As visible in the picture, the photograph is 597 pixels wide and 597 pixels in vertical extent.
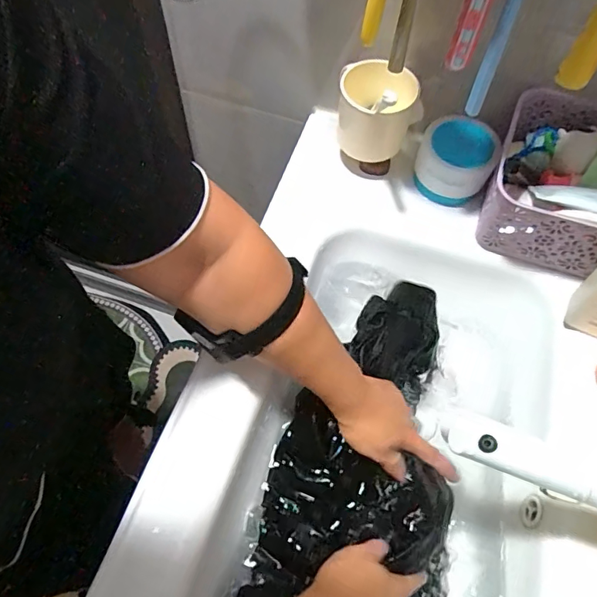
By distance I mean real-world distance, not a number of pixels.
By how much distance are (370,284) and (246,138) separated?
1.029ft

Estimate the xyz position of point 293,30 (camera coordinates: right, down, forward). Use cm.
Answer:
(-0.6, -31.1, 54.0)

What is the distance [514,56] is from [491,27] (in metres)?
0.13

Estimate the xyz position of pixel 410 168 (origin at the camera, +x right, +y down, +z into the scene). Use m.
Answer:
(0.141, -0.164, 0.586)

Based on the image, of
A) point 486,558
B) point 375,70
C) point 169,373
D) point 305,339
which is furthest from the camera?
point 169,373

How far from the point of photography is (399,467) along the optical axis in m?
0.47

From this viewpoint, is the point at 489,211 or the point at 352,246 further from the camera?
the point at 352,246

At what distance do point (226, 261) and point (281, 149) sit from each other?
434mm

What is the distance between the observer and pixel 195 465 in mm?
439

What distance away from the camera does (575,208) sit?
459 mm

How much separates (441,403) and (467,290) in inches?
5.75

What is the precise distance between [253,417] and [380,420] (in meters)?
0.12

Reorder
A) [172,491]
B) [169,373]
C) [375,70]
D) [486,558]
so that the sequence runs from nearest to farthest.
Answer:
[172,491] → [486,558] → [375,70] → [169,373]

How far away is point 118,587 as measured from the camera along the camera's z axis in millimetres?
377

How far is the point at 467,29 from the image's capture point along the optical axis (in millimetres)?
361

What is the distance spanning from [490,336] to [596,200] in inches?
8.03

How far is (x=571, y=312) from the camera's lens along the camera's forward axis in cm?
49.5

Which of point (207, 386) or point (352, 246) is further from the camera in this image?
point (352, 246)

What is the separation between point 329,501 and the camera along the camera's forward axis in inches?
18.89

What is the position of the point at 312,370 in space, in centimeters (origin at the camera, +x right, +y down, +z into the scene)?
(1.2, 6.3, 40.6)

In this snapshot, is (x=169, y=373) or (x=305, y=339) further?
(x=169, y=373)

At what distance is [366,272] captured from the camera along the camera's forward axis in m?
0.60

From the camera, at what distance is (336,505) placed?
1.570ft
